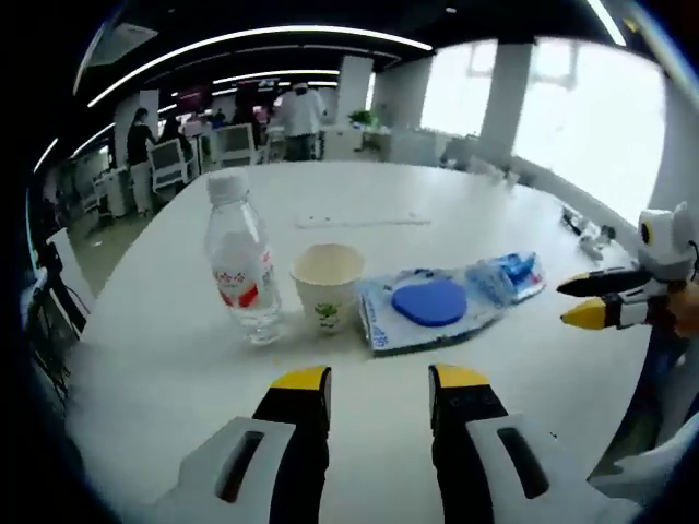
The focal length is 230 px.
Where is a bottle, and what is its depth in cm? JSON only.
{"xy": [236, 239], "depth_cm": 15.6}
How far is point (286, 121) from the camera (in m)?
2.17
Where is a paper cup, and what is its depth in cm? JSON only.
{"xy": [326, 272], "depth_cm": 25.2}
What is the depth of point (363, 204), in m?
0.55
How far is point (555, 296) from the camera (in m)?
0.35
